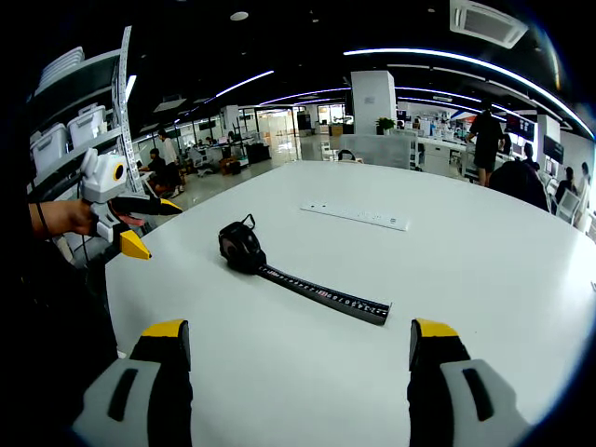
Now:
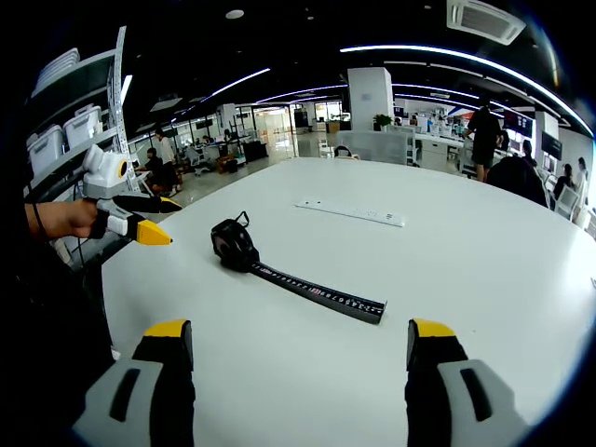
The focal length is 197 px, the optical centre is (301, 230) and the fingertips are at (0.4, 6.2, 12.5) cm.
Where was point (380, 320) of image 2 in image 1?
[385, 322]
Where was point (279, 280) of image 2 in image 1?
[286, 282]
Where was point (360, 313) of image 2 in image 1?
[366, 314]
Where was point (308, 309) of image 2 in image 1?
[314, 311]
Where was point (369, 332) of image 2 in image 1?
[373, 333]
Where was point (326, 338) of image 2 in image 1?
[332, 339]
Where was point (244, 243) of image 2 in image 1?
[252, 245]
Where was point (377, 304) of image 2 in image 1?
[382, 305]
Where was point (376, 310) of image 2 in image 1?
[382, 311]
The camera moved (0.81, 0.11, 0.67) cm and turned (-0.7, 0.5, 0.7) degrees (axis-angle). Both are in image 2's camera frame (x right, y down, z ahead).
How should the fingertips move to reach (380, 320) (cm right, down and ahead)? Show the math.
Match in image 1: (385, 322)
Lens distortion: too large to triangulate
Depth ~ 22.7 cm
Right of the camera ~ 10.5 cm
Down from the camera ~ 12.1 cm
Offset = (right, down, depth) - fingertips = (10.5, 12.1, 22.7) - (0.4, 6.2, 12.5) = (10.1, 5.9, 10.2) cm
Is that point where the fingertips would close? no
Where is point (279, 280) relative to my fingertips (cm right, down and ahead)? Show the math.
Match in image 1: (286, 282)
Lens distortion: small
With the camera's turn undone = (286, 282) rotated by (0.7, -0.5, -0.7) degrees = (285, 280)
Parallax in x = 285 - 279 = 6 px, too small to triangulate
Depth ~ 30.5 cm
Right of the camera ~ -3.5 cm
Down from the camera ~ 8.1 cm
Offset = (right, down, depth) - fingertips = (-3.5, 8.1, 30.5) - (0.4, 6.2, 12.5) = (-3.9, 1.9, 18.0) cm
Is that point where the fingertips would close? no
